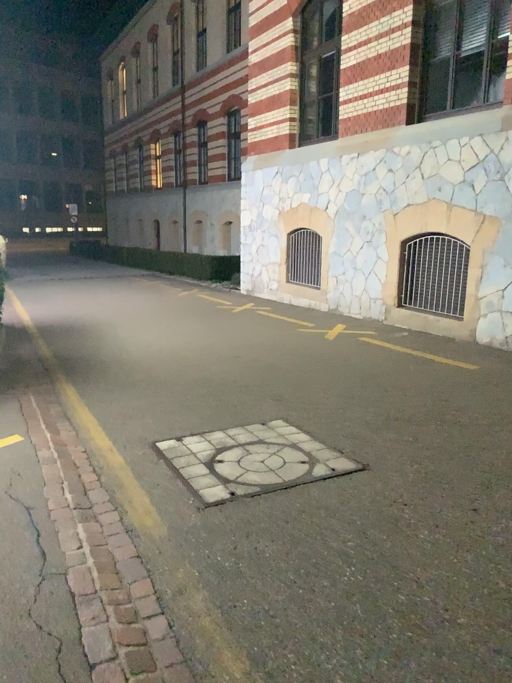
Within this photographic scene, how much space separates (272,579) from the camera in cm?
248

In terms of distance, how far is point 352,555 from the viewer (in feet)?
8.69

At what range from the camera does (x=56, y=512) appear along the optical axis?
9.87 ft

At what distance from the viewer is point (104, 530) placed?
284 cm

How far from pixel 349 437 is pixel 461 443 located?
770mm

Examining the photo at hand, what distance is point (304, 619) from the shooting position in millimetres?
2234

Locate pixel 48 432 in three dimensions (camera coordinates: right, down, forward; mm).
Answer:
(-1531, 726, 4219)

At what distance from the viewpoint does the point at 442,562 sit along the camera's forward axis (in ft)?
8.44

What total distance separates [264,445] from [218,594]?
161 cm

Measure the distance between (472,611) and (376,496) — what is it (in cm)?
98

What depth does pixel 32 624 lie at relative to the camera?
2176 millimetres

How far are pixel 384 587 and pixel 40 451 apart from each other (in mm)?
2473

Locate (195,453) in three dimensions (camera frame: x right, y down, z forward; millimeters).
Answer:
(-403, 800, 3816)

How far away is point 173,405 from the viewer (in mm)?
4773

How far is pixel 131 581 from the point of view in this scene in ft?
8.00

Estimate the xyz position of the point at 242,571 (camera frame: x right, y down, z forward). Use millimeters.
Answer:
(-55, 1055, 2539)

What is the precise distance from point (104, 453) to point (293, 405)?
1.62 meters
